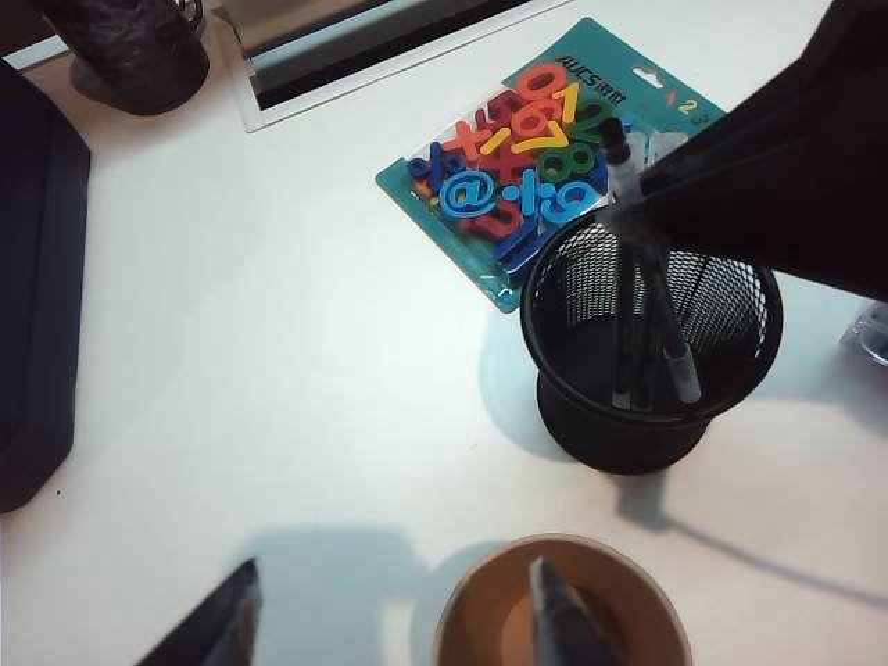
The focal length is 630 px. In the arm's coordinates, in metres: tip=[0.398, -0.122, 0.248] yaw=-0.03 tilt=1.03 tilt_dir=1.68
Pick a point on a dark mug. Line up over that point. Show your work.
Dark mug: pixel (140, 45)
Spot straight below the gripper: (532, 653)
Offset right in the image: about -0.231 m
Offset up in the image: about 0.342 m
Image right, in the arm's axes = (cos(yaw), sin(yaw)) = (cos(-0.03), sin(-0.03)) = (1.000, -0.030)
Image up, in the arm's axes = (-sin(yaw), cos(yaw)) = (0.030, 1.000)
Move = offset right * image right + offset up * image up = -0.231 * (1.000, -0.030) + 0.342 * (0.030, 1.000) = (-0.221, 0.349) m
New position = tip + move = (0.398, -0.122) + (-0.221, 0.349) = (0.177, 0.227) m
Length of the move = sqrt((-0.221)^2 + 0.349^2) = 0.413 m
Lined up to begin with (within 0.02 m)? 0.413 >= 0.02, so no
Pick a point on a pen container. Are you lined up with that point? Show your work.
Pen container: pixel (729, 311)
Spot straight below the gripper: (532, 653)
Offset right in the image: about 0.090 m
Offset up in the image: about 0.122 m
Image right, in the arm's axes = (cos(yaw), sin(yaw)) = (cos(-0.03), sin(-0.03)) = (1.000, -0.030)
Image up, in the arm's axes = (-sin(yaw), cos(yaw)) = (0.030, 1.000)
Move = offset right * image right + offset up * image up = 0.090 * (1.000, -0.030) + 0.122 * (0.030, 1.000) = (0.094, 0.119) m
New position = tip + move = (0.398, -0.122) + (0.094, 0.119) = (0.492, -0.003) m
Length of the move = sqrt(0.094^2 + 0.119^2) = 0.152 m
Lined up (within 0.02 m)? 0.152 >= 0.02, so no
